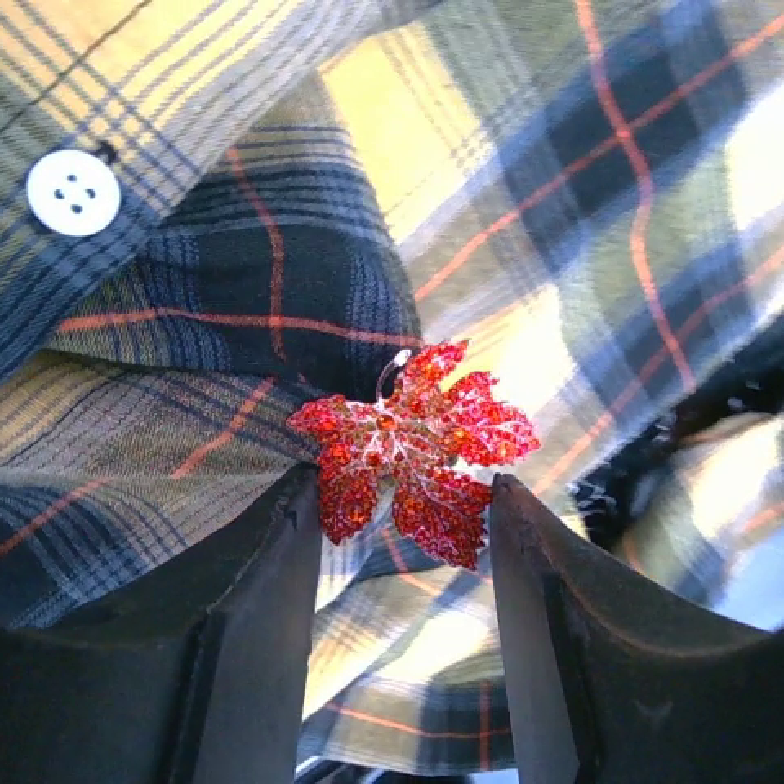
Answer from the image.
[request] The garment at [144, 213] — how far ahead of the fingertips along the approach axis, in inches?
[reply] 0.9
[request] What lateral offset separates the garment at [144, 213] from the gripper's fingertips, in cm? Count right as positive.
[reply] -4.6
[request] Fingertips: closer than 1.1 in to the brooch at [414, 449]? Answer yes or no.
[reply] yes
